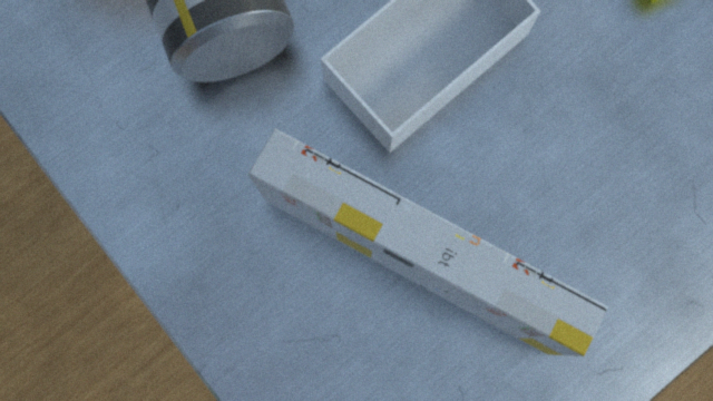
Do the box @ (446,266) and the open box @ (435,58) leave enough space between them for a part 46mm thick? no
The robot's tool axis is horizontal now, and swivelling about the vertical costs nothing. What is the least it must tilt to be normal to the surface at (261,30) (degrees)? 0
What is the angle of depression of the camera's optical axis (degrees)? 80
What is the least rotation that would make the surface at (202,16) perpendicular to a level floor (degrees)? 75
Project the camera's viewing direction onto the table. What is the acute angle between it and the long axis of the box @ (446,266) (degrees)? 60
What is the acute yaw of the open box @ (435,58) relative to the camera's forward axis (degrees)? 50
